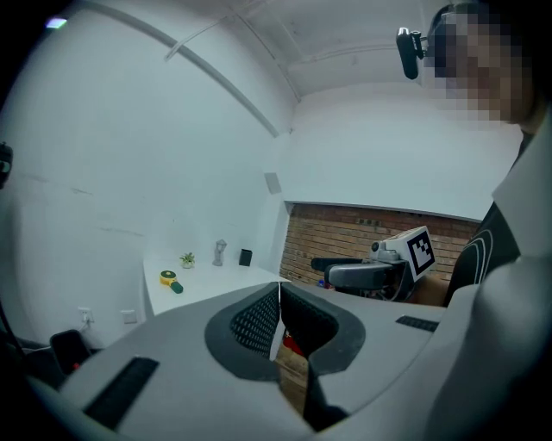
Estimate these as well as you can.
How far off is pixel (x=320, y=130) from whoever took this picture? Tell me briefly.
That's 123.5 centimeters.

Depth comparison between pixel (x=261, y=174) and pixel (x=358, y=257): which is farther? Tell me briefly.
Pixel (x=261, y=174), by depth.

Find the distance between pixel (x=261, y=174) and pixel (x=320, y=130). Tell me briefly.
It's about 83.1 centimeters.

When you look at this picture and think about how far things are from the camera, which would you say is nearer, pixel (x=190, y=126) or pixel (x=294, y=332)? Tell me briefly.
That's pixel (x=294, y=332).

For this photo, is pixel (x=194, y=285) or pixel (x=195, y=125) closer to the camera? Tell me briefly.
It looks like pixel (x=194, y=285) is nearer.

